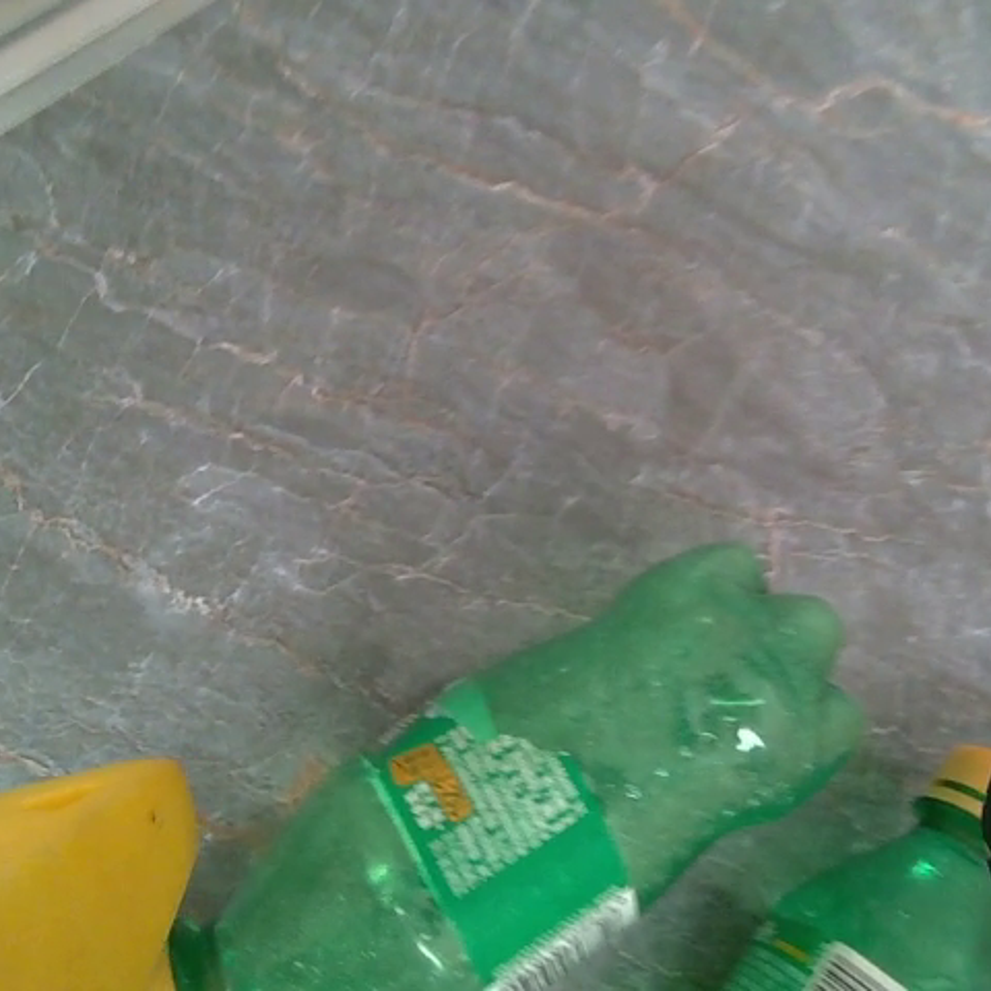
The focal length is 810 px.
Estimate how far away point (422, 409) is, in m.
0.218
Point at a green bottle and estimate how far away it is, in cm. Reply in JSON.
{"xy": [473, 855], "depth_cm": 14.1}
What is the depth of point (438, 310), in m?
0.226
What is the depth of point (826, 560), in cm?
24.3
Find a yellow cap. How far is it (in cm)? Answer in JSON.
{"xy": [961, 783], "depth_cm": 19.9}
